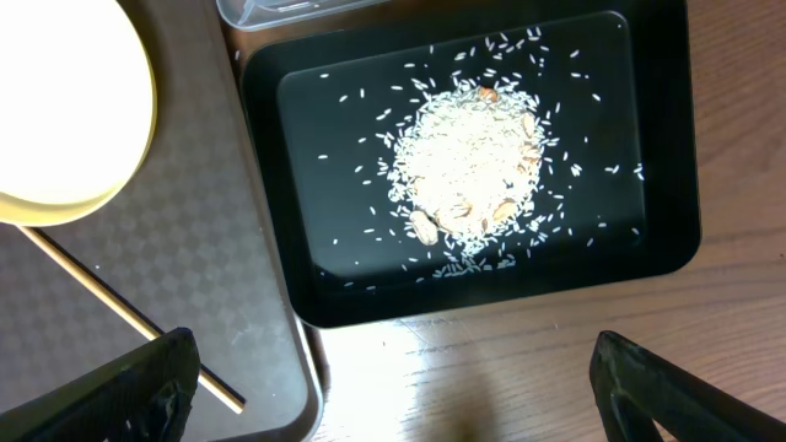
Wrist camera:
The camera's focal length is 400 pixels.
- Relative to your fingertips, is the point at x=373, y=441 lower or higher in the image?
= lower
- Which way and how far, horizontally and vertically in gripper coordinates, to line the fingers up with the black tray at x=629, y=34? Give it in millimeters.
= right 162, up 74
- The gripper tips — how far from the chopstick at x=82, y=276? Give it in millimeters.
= 318
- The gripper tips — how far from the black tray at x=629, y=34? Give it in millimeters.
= 288
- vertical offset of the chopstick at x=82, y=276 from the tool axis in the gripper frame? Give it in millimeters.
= down 97
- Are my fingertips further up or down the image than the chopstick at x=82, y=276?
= down
